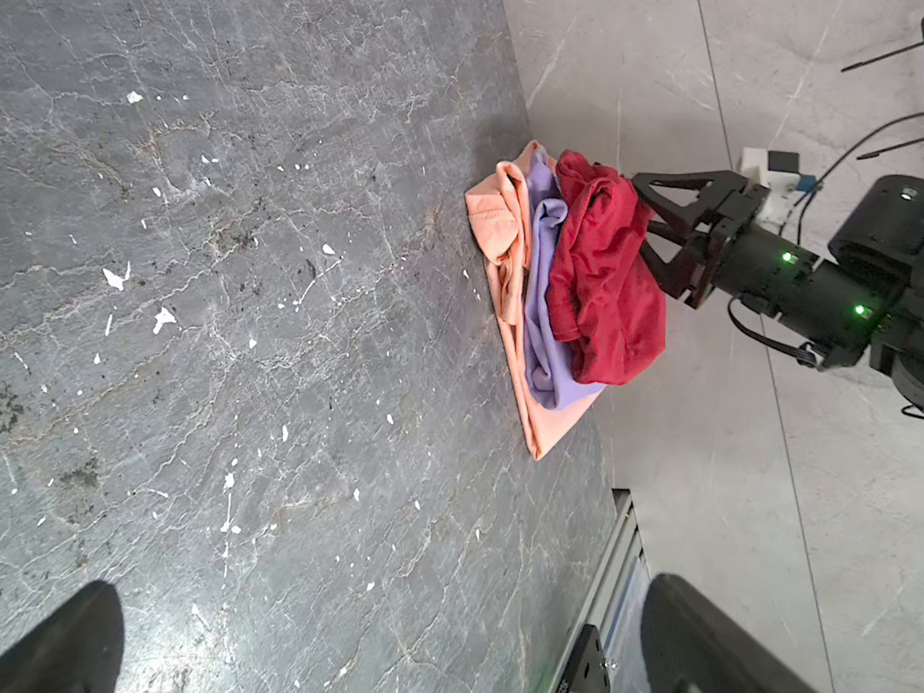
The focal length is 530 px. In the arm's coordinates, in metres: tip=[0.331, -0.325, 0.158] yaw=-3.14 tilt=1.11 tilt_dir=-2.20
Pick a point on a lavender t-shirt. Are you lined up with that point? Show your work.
Lavender t-shirt: at (557, 389)
Spot straight below the gripper: (381, 621)
Gap right in the image: about 0.362 m
Gap up in the image: about 0.111 m
Image right, in the arm's axes = (cos(yaw), sin(yaw)) = (cos(-3.14), sin(-3.14)) = (-1.000, -0.002)
Image up, in the arm's axes = (-sin(yaw), cos(yaw)) = (0.002, -1.000)
Move = gap right * image right + gap up * image up = 0.362 * (-1.000, -0.002) + 0.111 * (0.002, -1.000) = (-0.362, -0.112) m
Goal = tip + move = (0.331, -0.325) + (-0.362, -0.112) = (-0.031, -0.437) m
Length of the move = sqrt((-0.362)^2 + (-0.112)^2) = 0.379 m
Lined up (within 0.02 m)? 0.379 >= 0.02, so no
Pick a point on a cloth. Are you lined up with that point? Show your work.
Cloth: at (605, 300)
Spot straight below the gripper: (381, 621)
Gap right in the image: about 0.366 m
Gap up in the image: about 0.176 m
Image right, in the arm's axes = (cos(yaw), sin(yaw)) = (cos(-3.14), sin(-3.14)) = (-1.000, -0.002)
Image up, in the arm's axes = (-sin(yaw), cos(yaw)) = (0.002, -1.000)
Move = gap right * image right + gap up * image up = 0.366 * (-1.000, -0.002) + 0.176 * (0.002, -1.000) = (-0.366, -0.177) m
Goal = tip + move = (0.331, -0.325) + (-0.366, -0.177) = (-0.035, -0.502) m
Length of the move = sqrt((-0.366)^2 + (-0.177)^2) = 0.407 m
Lined up (within 0.02 m)? 0.407 >= 0.02, so no
